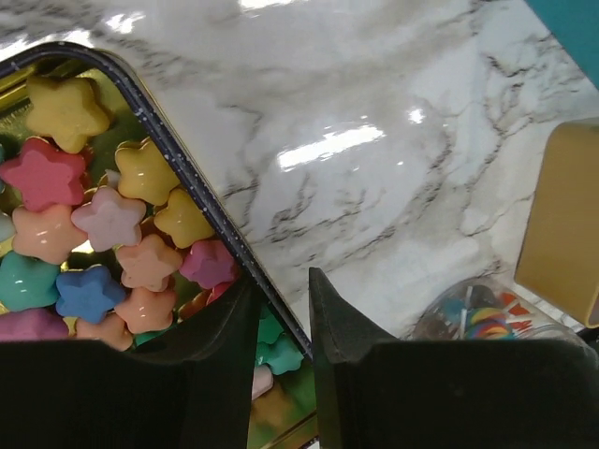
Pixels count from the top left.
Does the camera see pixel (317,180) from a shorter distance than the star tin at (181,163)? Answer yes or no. No
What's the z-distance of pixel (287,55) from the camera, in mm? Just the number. 145
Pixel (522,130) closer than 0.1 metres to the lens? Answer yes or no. No
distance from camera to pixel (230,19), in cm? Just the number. 13.3
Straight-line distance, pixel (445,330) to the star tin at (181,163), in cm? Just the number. 19.1
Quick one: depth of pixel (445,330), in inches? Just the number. 8.9
